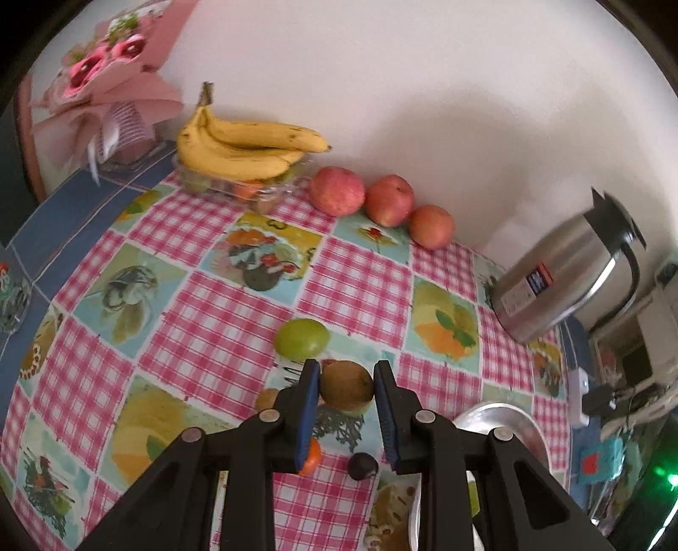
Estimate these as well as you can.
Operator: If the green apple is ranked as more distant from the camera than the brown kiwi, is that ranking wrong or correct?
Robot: correct
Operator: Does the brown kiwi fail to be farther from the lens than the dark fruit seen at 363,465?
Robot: yes
